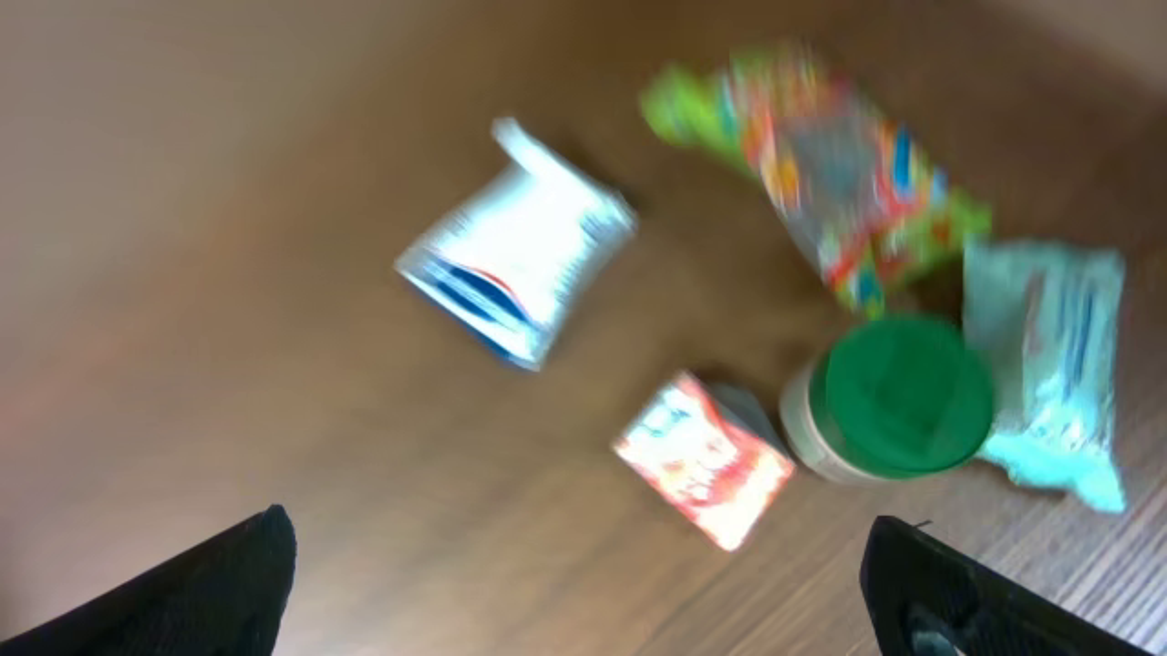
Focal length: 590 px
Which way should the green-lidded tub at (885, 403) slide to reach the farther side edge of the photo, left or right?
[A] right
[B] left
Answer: [B] left
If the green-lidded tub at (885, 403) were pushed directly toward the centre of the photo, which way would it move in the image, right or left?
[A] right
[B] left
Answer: [B] left
